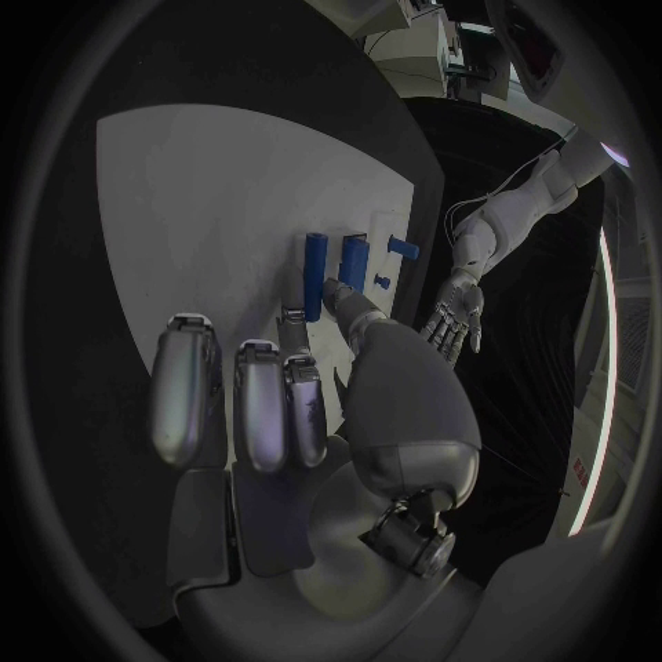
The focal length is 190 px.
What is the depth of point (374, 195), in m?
0.212
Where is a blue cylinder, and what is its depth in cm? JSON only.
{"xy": [352, 269], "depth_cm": 17.2}
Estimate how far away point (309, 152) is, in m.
0.123
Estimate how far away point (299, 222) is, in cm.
14.2
